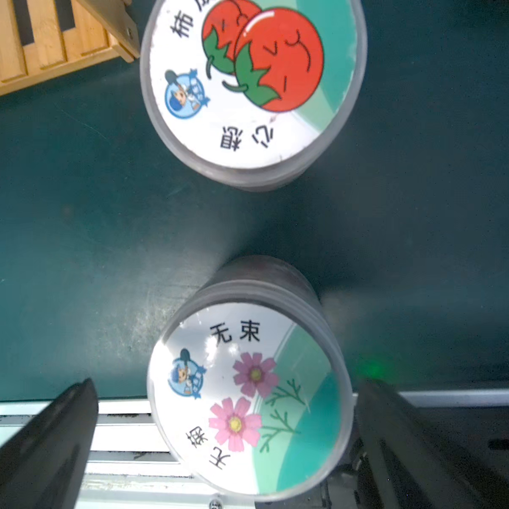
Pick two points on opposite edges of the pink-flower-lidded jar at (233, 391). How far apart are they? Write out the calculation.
Actual span ≈ 8.1 cm
Edge pixels: (157, 425), (338, 345)
Span in the image = sqrt((338 - 157)^2 + (425 - 345)^2) = 198 px
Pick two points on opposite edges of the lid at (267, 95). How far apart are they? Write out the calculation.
Actual span ≈ 8.3 cm
Edge pixels: (144, 95), (356, 95)
Span in the image = 356 - 144 = 212 px
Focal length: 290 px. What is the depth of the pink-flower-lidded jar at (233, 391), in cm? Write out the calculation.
Depth = focal length * actual span / span in the image = 290 * 8.1 / 198 = 11.9 cm
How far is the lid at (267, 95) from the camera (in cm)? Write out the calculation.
Depth = focal length * actual span / span in the image = 290 * 8.3 / 212 = 11.4 cm
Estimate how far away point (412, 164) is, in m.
0.18
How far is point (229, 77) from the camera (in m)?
0.11
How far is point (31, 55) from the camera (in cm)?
19.8
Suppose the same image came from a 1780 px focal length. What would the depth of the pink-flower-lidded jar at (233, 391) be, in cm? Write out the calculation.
Depth = focal length * actual span / span in the image = 1780 * 8.1 / 198 = 72.8 cm
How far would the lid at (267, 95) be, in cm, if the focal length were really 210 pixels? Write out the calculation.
Depth = focal length * actual span / span in the image = 210 * 8.3 / 212 = 8.2 cm
